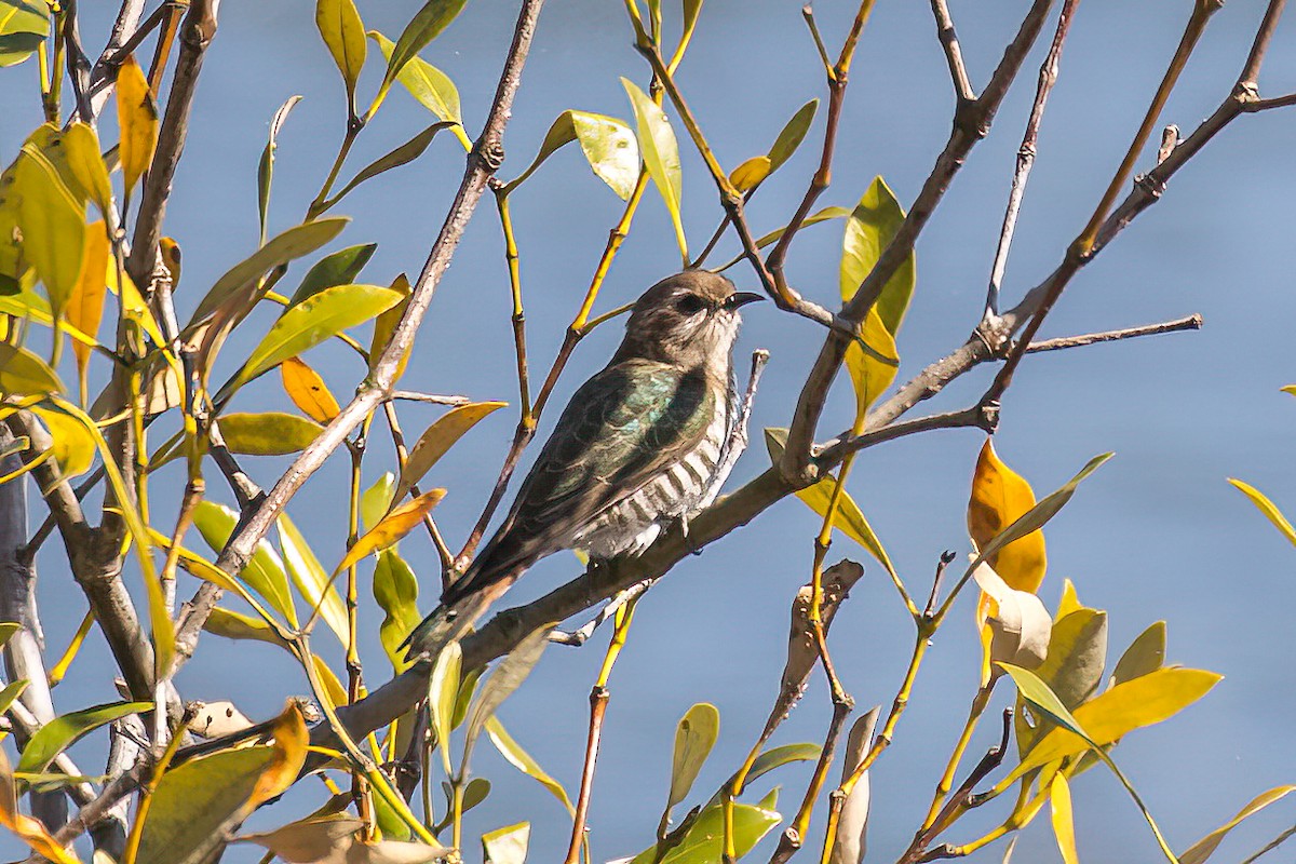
### Can you tell how far the yellow leaf at 1123,713 is from the camera? In mm, please. No need to be exact.
656 mm

### What is the true 3D distance from the yellow leaf at 1123,713 to pixel 610,138? In mm, please. No need to be exact.
266 mm

### What's the range from the camera to pixel 1017,728? In mm, please. No need to be exact.
671 mm

### Report the depth value at the orange-tinted leaf at 90,292. In mm, please. No need to be exact.
662 mm

### Estimate depth: pixel 610,138. In mm, please. No need to be exact.
752 mm

### Range to pixel 856,316? In mm, please. No need to be exact.
655 mm

